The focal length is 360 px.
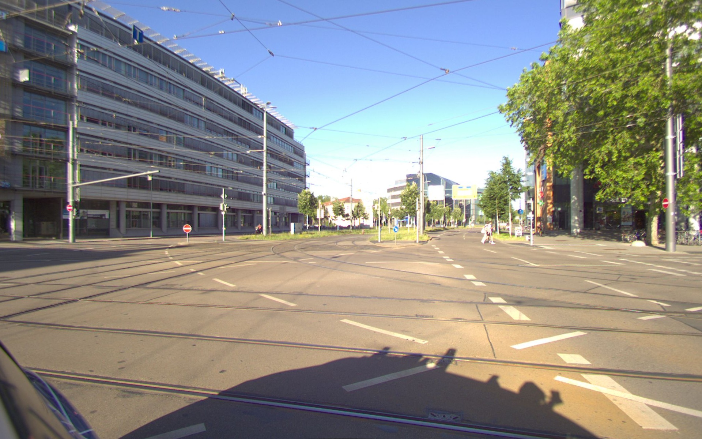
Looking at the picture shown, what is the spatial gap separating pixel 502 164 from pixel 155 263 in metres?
30.9

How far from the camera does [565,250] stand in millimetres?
27180

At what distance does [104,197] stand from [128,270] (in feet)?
108

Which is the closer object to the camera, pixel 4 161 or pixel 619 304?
pixel 619 304

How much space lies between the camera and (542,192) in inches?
2022

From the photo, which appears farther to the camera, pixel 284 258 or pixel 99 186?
pixel 99 186

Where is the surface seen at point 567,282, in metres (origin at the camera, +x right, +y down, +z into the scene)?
(6.52, 1.83, 10.73)

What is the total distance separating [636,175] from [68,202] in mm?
52538

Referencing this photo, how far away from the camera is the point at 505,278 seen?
11.2 metres

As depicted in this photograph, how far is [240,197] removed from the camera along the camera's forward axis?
215 ft

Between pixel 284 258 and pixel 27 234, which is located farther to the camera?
pixel 27 234

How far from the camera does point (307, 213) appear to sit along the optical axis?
4870cm

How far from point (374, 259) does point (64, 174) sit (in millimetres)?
38473

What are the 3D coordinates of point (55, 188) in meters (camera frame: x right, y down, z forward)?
(-31.17, -3.09, 39.14)

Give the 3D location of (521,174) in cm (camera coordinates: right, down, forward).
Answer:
(1644, -399, 3408)

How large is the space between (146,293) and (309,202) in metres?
39.5

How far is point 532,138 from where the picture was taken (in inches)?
1113

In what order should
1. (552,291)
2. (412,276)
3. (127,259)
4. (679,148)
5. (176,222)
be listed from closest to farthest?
1. (552,291)
2. (412,276)
3. (127,259)
4. (679,148)
5. (176,222)

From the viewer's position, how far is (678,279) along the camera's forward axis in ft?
36.0

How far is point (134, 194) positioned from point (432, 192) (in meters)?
42.6

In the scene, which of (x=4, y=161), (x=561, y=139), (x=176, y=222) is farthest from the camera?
(x=176, y=222)

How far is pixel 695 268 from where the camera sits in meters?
14.5

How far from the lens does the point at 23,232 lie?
39746 millimetres
